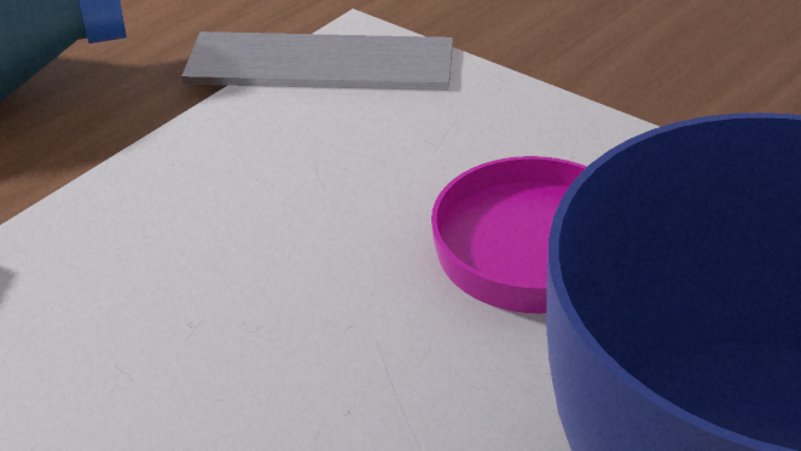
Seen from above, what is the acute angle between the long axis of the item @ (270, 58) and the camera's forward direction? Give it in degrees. 84
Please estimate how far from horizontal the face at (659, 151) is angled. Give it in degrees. 90
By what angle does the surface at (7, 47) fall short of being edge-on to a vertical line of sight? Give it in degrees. 1
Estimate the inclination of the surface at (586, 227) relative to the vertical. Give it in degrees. 2
